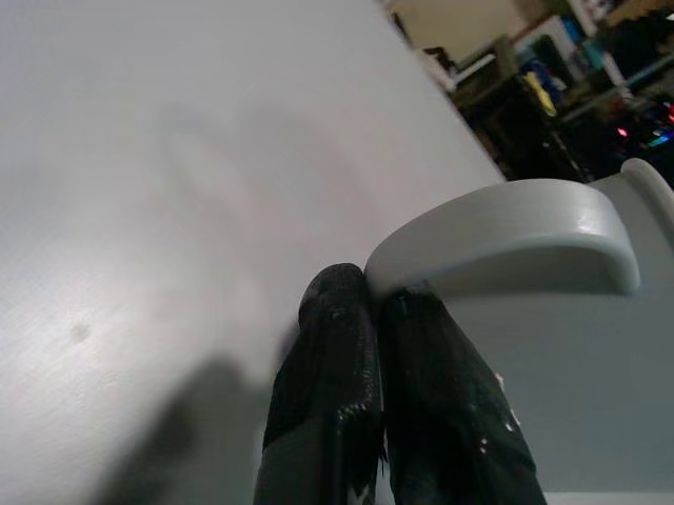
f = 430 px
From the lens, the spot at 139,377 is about 0.11 m away.
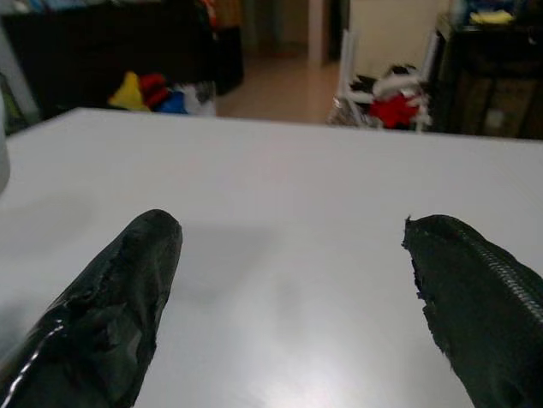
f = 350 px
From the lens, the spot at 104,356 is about 0.06 m away.
